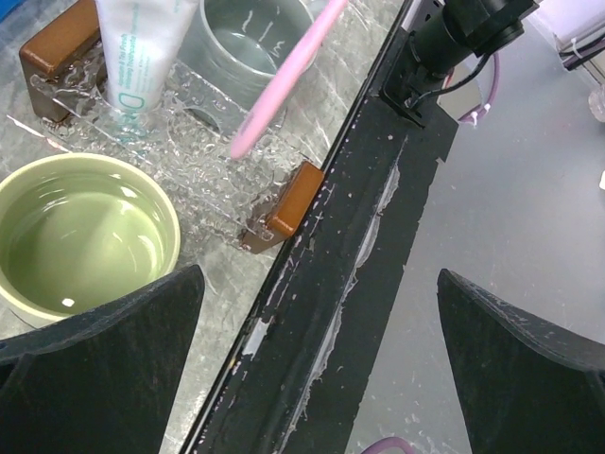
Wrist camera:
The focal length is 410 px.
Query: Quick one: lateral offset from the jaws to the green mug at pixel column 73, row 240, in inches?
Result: left by 6.9in
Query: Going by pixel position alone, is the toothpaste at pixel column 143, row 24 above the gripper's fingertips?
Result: yes
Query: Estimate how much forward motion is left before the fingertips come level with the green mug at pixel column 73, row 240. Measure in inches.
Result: 3.4in
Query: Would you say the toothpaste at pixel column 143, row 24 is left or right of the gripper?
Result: left
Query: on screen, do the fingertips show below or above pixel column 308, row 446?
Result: above
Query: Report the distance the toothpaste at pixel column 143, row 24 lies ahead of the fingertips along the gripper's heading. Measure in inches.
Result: 5.1in
